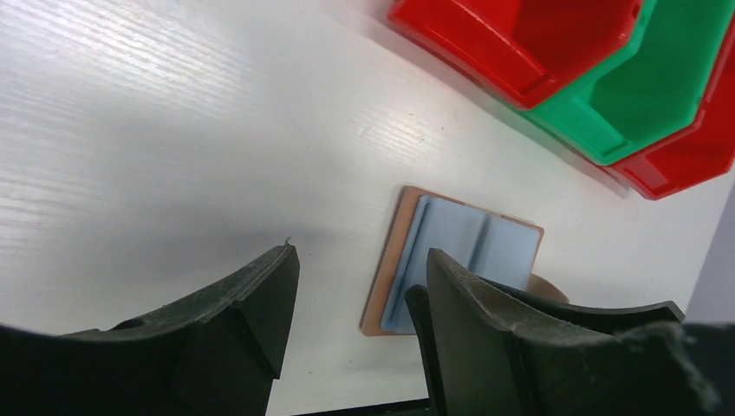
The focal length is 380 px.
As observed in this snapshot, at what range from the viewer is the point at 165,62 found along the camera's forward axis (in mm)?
160

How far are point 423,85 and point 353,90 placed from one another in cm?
5.0

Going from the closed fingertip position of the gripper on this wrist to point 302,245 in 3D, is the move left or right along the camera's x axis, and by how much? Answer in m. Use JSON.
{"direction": "left", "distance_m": 0.035}

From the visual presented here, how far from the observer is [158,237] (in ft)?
0.571

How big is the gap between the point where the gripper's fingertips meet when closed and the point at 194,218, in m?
0.088

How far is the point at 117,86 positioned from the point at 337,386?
0.214 m

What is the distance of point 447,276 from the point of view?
108 millimetres

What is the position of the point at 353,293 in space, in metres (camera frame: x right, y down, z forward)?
(-0.013, 0.052, 0.243)

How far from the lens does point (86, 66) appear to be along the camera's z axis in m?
0.146

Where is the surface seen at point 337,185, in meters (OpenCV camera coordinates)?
(-0.020, -0.015, 0.218)

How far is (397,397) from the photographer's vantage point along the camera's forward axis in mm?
291

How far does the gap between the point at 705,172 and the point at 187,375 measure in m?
0.461

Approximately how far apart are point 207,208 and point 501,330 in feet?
0.514

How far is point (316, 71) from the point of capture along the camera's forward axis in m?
0.196

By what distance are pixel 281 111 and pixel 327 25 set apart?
5.1cm

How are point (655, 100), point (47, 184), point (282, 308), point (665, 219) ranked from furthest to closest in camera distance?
point (665, 219), point (655, 100), point (47, 184), point (282, 308)

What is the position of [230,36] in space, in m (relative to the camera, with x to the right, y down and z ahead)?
(-0.065, -0.080, 0.171)

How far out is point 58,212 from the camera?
5.99 inches

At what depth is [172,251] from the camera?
0.587 feet

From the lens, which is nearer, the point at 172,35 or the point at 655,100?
the point at 172,35

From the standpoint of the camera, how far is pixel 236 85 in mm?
177

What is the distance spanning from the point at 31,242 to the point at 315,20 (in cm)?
15.9

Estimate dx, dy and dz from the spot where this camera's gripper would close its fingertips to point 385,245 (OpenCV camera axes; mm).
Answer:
(13, 5, 99)

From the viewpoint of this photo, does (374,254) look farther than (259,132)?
Yes

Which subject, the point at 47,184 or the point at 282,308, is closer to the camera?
the point at 282,308

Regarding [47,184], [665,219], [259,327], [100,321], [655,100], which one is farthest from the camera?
[665,219]

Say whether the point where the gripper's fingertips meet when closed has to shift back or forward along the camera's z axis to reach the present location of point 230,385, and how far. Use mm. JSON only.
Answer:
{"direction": "back", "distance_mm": 68}
